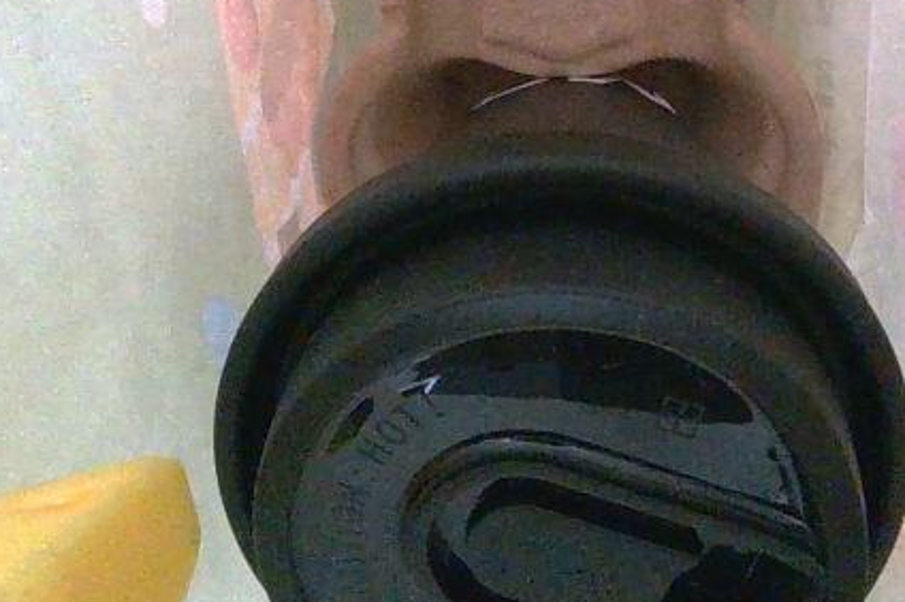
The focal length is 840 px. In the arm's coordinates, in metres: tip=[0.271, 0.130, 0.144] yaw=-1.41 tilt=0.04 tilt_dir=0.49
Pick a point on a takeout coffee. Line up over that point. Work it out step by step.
Takeout coffee: at (558, 449)
Where the gripper would land: (575, 501)
Gap right in the picture ≈ -0.002 m
Gap up in the picture ≈ 0.006 m
Picture right, in the arm's axes = (cos(yaw), sin(yaw)) = (cos(-1.41), sin(-1.41)) = (0.160, -0.987)
Picture up, in the arm's axes = (-sin(yaw), cos(yaw)) = (0.987, 0.160)
Move = gap right × picture right + gap up × picture up = -0.002 × (0.160, -0.987) + 0.006 × (0.987, 0.160) = (0.006, 0.003) m
Goal = tip + move = (0.271, 0.130) + (0.006, 0.003) = (0.277, 0.133) m
Length of the move = √(0.006² + 0.003²) = 0.007 m
Lined up before moving (within 0.02 m)? 0.007 < 0.02, so yes
